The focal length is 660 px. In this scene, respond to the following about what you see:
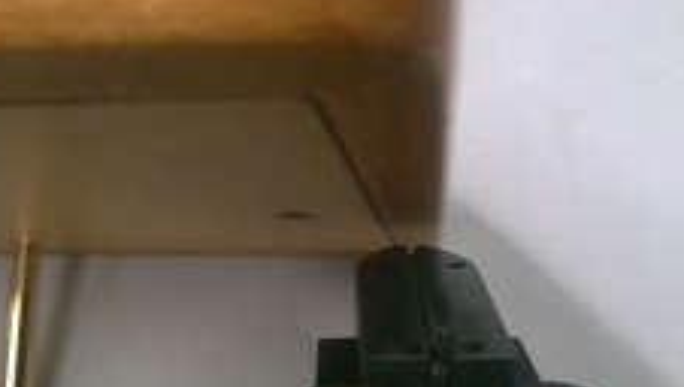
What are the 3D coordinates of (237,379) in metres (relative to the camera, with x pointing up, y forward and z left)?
(-0.040, 0.139, 0.022)

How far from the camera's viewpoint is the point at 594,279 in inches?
5.64

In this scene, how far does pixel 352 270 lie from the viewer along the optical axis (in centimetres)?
15.2

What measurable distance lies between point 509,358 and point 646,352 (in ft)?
0.24

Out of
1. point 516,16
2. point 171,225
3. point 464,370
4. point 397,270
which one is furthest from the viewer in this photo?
point 516,16

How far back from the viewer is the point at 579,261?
0.15 meters

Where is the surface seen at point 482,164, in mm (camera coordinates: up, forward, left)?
(7, 165, -35)

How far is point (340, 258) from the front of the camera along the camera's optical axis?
0.15 m

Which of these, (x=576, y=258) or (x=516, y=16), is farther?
(x=516, y=16)

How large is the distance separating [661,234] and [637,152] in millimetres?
24

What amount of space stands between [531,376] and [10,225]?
0.10 metres

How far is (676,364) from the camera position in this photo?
0.13m

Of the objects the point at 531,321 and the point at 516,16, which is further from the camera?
the point at 516,16

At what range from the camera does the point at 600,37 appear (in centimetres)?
18.6

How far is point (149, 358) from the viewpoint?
5.70 inches

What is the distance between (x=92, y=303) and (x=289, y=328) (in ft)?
0.16

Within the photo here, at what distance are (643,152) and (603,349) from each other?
2.14 inches

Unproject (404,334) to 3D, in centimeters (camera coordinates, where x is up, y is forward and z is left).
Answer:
(-1.7, 7.9, -0.8)

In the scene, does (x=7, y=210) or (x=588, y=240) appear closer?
(x=7, y=210)

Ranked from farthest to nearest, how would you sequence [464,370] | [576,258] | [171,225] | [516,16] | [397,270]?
[516,16] → [576,258] → [171,225] → [397,270] → [464,370]

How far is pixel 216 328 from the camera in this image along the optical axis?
14.7cm

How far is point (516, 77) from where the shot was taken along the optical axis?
0.18 metres

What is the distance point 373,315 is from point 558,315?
2.79 inches
